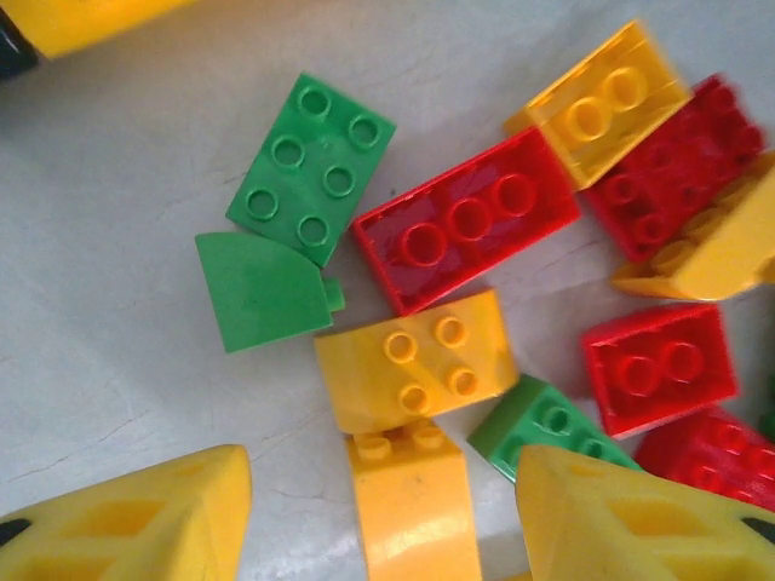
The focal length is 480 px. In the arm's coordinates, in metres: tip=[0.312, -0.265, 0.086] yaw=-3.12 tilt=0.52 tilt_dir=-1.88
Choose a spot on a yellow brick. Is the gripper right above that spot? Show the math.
Yellow brick: pixel (412, 510)
Going straight down, the gripper lands at: (352, 415)
Gap right in the image ≈ 0.015 m
Gap up in the image ≈ -0.023 m
Image right, in the arm's axes = (cos(yaw), sin(yaw)) = (cos(-3.12), sin(-3.12)) = (-1.000, -0.022)
Image up, in the arm's axes = (-sin(yaw), cos(yaw)) = (0.022, -1.000)
Move = gap right × image right + gap up × image up = 0.015 × (-1.000, -0.022) + (-0.023) × (0.022, -1.000) = (-0.016, 0.023) m
New position = tip + move = (0.312, -0.265) + (-0.016, 0.023) = (0.296, -0.242) m
Distance to move = √((-0.016)² + 0.023²) = 0.028 m
Lined up (within 0.02 m)? 0.028 ≥ 0.02, so no
